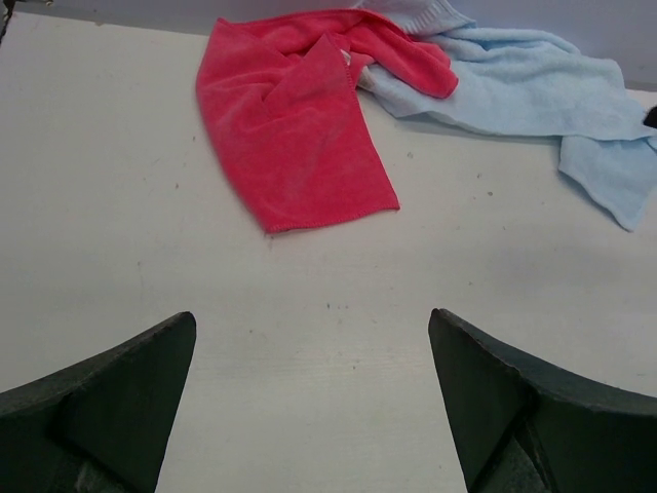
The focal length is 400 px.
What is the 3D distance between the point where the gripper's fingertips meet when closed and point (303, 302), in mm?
246

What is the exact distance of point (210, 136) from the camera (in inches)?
17.34

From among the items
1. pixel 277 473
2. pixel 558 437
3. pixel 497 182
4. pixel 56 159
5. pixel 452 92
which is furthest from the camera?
pixel 452 92

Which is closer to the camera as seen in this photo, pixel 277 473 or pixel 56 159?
pixel 277 473

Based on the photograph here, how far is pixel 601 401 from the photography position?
0.225 feet

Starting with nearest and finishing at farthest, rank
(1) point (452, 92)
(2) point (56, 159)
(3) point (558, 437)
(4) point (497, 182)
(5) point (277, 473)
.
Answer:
1. (3) point (558, 437)
2. (5) point (277, 473)
3. (2) point (56, 159)
4. (4) point (497, 182)
5. (1) point (452, 92)

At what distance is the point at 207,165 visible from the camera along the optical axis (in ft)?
1.414

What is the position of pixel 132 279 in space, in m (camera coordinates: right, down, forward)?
(-0.188, 0.028, 0.370)

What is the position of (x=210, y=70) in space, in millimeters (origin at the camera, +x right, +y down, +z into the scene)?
(-145, -209, 462)

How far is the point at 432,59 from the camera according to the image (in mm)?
504

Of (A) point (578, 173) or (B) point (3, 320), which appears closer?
(B) point (3, 320)

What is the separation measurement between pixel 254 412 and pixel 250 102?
31.8 cm

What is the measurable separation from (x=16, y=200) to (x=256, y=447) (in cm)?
32.3

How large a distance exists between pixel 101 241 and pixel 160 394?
317 millimetres

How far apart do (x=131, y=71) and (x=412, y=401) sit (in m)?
0.475

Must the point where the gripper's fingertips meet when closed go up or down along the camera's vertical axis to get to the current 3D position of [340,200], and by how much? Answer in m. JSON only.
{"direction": "up", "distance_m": 0.078}

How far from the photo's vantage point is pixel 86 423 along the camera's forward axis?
81mm

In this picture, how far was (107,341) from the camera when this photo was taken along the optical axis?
0.345 metres

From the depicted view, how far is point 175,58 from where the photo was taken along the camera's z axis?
48.0 centimetres

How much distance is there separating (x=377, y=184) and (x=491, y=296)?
0.577 ft

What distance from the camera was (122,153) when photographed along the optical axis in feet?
1.373

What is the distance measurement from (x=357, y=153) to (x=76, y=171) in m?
0.297

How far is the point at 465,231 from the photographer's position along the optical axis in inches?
18.08

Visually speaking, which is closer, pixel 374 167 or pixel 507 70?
pixel 374 167

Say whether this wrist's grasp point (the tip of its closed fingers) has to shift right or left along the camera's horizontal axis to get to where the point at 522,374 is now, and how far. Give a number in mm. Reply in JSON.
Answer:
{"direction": "right", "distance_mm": 49}

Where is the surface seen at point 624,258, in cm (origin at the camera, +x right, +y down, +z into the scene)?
(35.6, 1.0, 48.7)

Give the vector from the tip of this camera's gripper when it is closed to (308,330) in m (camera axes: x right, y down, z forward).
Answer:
(-0.017, 0.052, 0.233)
